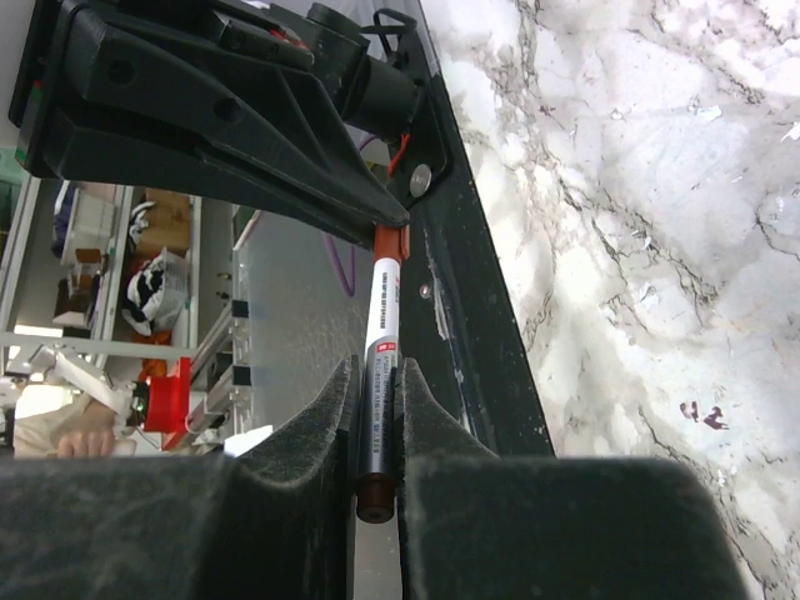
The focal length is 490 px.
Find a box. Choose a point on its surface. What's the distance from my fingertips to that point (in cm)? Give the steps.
Where the fingertips would meet: at (384, 368), depth ~ 14.9 cm
Box: at (168, 231), depth ~ 215.2 cm
Forward = object depth - fingertip depth = 215.2 - 14.9 = 200.3 cm
Right of the fingertips ~ -103.5 cm
Down from the fingertips ~ -33.6 cm
Straight-line distance = sqrt(forward**2 + right**2 + down**2) = sqrt(200.3**2 + (-103.5)**2 + (-33.6)**2) = 228.0 cm
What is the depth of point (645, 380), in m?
0.253
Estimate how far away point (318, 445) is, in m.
0.082
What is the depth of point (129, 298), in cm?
196.8
